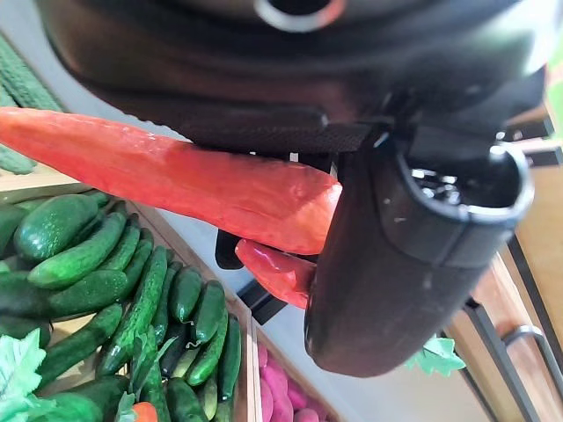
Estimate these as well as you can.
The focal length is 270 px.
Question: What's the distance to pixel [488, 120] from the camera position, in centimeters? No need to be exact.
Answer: ~5 centimeters

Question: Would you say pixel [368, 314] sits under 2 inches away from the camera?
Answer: no

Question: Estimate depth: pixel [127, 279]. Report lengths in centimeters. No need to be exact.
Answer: ~37 centimeters

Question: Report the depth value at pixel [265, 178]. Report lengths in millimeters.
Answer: ~96 millimeters

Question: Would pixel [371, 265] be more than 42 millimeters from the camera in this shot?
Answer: yes

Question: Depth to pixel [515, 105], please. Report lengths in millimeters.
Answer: ~49 millimeters

